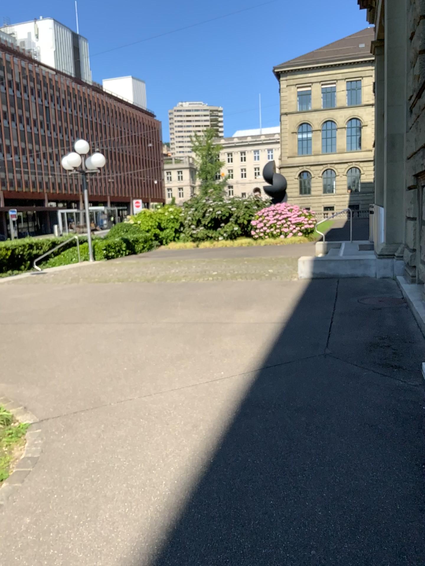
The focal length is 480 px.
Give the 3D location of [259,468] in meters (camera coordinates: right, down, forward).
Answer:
(0.28, 1.12, 2.76)

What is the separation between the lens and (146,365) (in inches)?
182

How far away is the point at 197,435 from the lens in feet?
10.5

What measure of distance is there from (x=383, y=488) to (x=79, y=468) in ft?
5.67

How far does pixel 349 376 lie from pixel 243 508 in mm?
1970

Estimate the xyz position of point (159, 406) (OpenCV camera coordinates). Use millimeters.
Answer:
(-405, 1011, 3689)

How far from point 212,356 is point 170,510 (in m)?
2.44

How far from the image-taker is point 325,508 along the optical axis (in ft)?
7.77

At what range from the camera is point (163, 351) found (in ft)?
16.4

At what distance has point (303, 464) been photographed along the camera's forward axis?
2.78 metres

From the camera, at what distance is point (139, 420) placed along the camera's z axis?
11.4ft

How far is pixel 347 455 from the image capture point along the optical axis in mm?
2842

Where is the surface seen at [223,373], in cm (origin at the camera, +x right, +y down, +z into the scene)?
(11, 88, 433)

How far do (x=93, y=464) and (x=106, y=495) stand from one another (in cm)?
35

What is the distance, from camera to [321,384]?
12.9 ft

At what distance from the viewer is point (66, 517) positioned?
2.41 meters
